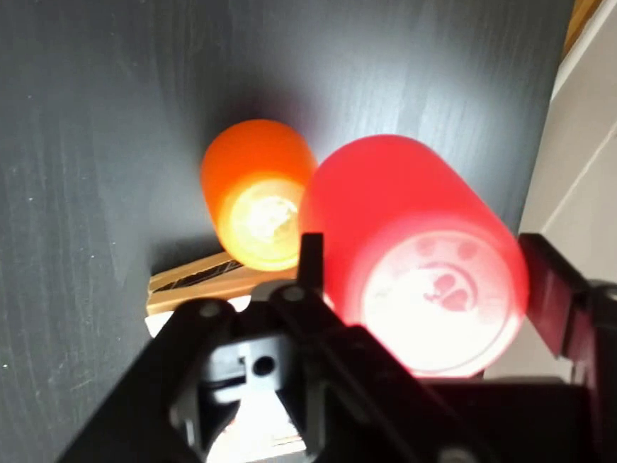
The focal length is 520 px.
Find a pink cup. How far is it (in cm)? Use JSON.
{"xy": [393, 191], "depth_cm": 16.2}
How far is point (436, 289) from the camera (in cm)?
14.7
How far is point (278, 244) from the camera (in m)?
0.27
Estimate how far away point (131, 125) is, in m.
0.31
